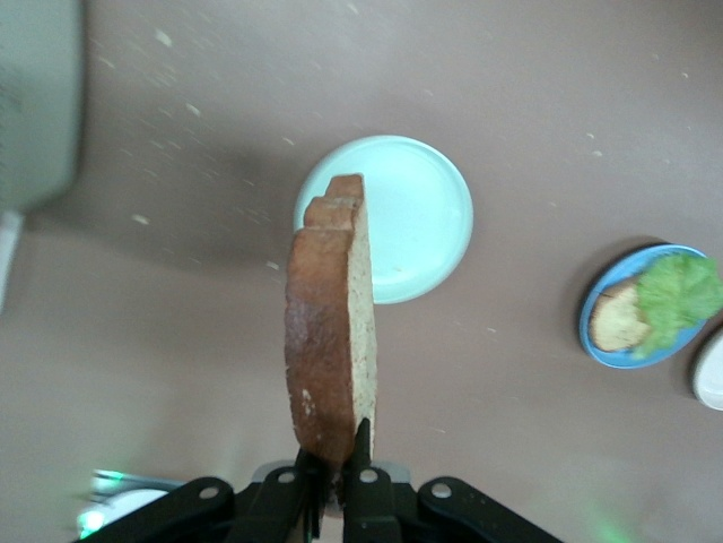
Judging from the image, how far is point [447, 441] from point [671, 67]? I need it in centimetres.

59

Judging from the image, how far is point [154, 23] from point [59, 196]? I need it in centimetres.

20

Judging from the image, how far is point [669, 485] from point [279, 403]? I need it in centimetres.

78

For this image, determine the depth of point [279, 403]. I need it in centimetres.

63

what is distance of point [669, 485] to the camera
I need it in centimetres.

85

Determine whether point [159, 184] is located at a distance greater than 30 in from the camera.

no

